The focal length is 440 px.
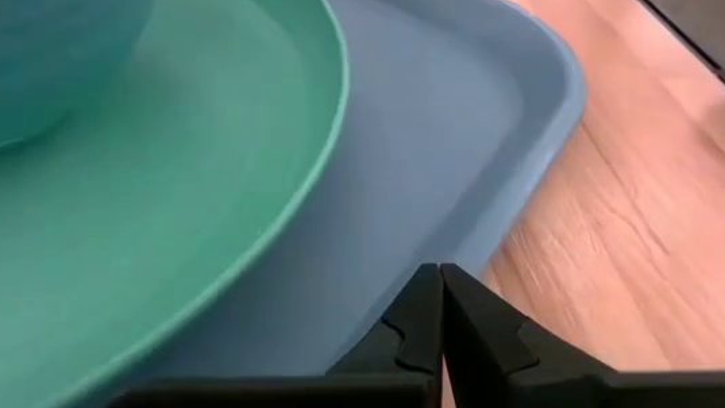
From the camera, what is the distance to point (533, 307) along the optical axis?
141 millimetres

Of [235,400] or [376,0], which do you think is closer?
[235,400]

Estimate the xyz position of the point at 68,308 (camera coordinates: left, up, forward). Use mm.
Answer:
(81, -29, 126)

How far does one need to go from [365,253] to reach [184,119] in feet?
0.296

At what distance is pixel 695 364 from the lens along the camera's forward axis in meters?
0.132

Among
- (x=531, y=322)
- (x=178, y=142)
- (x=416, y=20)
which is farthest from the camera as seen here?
(x=416, y=20)

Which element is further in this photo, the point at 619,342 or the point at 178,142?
the point at 178,142

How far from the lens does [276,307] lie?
0.135 m

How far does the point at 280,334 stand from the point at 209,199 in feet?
0.177

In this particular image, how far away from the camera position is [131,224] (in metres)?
0.146

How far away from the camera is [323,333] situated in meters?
0.133

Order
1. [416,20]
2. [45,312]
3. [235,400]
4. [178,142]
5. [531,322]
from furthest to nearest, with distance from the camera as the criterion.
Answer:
1. [416,20]
2. [178,142]
3. [45,312]
4. [531,322]
5. [235,400]

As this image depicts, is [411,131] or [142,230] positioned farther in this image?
[411,131]

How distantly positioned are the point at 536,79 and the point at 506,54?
0.020 m

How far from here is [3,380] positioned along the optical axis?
11.2cm

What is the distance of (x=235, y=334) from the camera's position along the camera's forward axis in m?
0.131

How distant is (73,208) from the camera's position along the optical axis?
14.8 cm

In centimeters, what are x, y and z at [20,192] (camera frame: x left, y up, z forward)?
(11.2, 0.4, 15.0)

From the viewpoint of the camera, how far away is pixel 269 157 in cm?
16.4

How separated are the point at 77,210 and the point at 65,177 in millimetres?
16

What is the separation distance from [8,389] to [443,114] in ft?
0.555

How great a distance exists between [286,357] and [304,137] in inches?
3.13

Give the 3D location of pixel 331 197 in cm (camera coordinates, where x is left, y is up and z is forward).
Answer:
(1.1, 0.2, 16.0)
